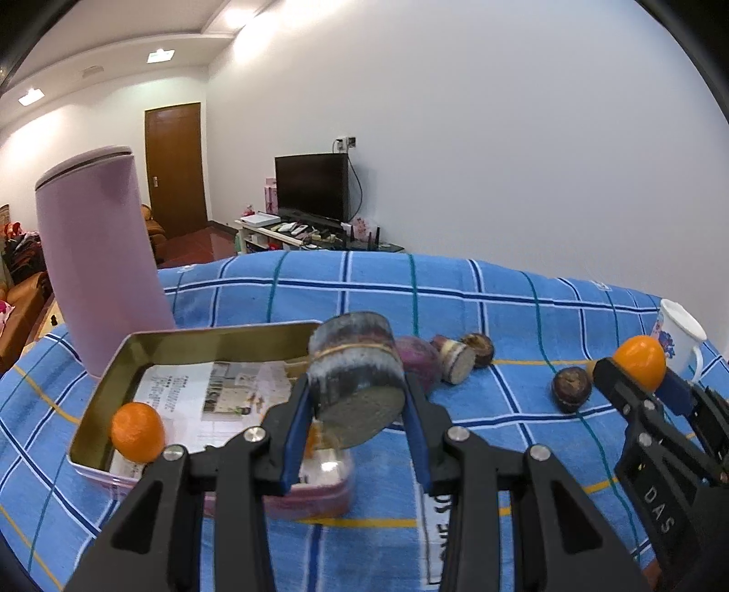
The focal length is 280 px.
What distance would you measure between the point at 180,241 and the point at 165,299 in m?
3.964

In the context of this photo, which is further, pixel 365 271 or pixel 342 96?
pixel 342 96

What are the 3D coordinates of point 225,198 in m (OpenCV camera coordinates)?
(-1.735, -1.497, 3.169)

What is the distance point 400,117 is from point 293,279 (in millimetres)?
1458

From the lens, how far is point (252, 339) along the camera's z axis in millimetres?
239

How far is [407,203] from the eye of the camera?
1.484 metres

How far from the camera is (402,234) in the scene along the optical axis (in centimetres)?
158.5

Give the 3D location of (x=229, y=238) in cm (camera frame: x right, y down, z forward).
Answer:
(-168.6, -97.1, 332.9)

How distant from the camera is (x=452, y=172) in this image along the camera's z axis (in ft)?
4.021

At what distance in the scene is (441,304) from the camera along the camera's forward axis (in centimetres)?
30.1

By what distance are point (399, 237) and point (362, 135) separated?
27.82 inches

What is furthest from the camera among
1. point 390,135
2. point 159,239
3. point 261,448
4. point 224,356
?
point 159,239

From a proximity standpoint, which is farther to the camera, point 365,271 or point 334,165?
point 334,165

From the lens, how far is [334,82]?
143.1 centimetres

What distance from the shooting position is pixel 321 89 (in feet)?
5.011

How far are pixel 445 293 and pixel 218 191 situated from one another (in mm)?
3946

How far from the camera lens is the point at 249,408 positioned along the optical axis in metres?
0.209

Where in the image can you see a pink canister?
(98,269)
